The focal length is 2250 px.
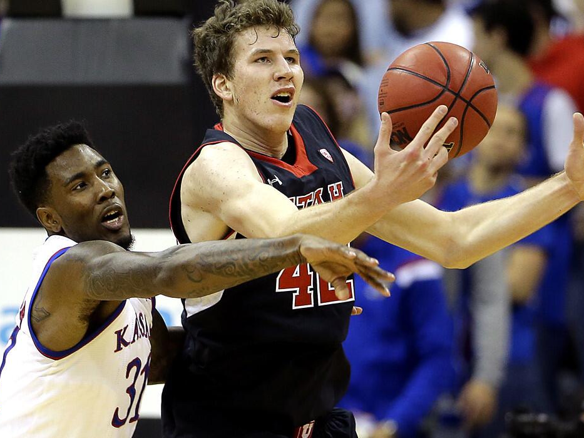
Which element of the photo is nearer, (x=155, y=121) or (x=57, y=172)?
(x=57, y=172)

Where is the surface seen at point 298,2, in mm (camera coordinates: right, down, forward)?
(61, -1915, 19954)

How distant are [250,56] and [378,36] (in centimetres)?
1115

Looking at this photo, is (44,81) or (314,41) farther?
(314,41)

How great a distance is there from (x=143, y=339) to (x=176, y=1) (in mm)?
4040

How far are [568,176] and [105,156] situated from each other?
4.02 metres

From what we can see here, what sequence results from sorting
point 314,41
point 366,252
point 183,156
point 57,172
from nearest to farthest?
point 57,172 → point 183,156 → point 366,252 → point 314,41

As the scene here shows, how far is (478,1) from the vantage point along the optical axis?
1753cm

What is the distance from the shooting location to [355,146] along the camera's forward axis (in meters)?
15.0

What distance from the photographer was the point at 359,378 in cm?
1404

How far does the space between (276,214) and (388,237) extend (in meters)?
1.81

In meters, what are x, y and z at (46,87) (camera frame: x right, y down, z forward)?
(-1.32, -0.70, 12.07)

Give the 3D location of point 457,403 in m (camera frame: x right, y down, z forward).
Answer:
(1.08, 1.20, 14.72)

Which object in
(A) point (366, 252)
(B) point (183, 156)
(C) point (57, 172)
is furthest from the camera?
(A) point (366, 252)

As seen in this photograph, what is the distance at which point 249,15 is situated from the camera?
27.6 ft

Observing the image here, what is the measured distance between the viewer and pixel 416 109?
8.55m

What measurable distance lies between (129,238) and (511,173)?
23.2 ft

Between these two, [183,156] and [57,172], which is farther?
[183,156]

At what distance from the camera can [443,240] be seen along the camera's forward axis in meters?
8.81

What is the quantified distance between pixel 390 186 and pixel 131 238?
187 cm

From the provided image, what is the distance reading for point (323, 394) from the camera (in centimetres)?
857

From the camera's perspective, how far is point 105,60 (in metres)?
12.2

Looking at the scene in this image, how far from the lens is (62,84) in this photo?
12.1 m
